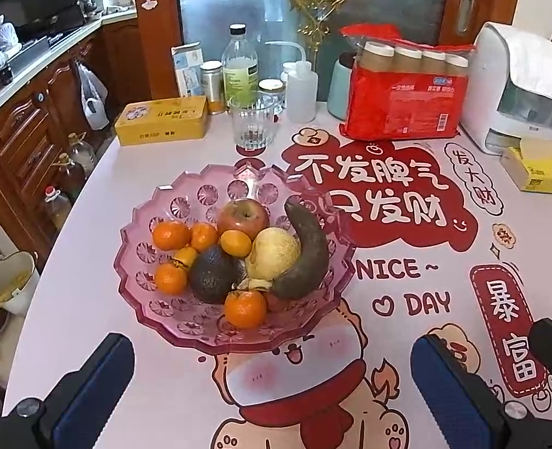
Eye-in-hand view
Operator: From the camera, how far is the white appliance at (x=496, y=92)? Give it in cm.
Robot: 53.9
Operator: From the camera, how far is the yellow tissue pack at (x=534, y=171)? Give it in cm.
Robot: 54.1
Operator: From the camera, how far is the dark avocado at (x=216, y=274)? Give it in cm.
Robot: 36.0
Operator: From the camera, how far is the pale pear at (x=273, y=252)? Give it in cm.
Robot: 36.2
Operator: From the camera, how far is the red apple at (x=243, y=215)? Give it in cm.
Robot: 41.1
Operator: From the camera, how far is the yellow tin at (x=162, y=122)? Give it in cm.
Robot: 60.3
